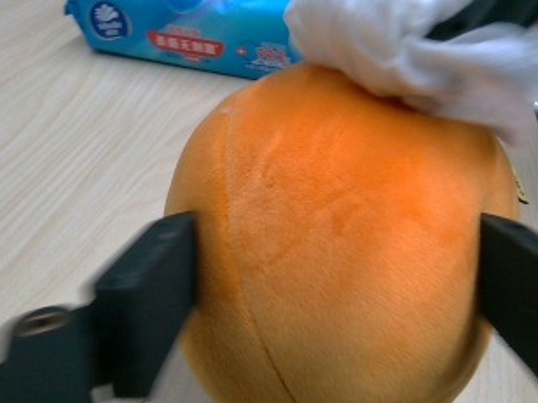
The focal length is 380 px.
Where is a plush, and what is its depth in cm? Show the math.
Pixel: (337, 187)
Edges: (196, 222), (473, 287)
Size in the image = √((473 − 196)² + (287 − 222)²) = 285 px
Actual size ≈ 6.4 cm
Distance from the camera = focal length × actual size / size in the image = 380 × 6.4 / 285 = 8.5 cm
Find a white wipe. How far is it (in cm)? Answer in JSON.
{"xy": [474, 77], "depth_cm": 8.5}
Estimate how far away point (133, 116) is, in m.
0.268
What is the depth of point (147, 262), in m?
0.066
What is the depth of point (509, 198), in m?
0.098
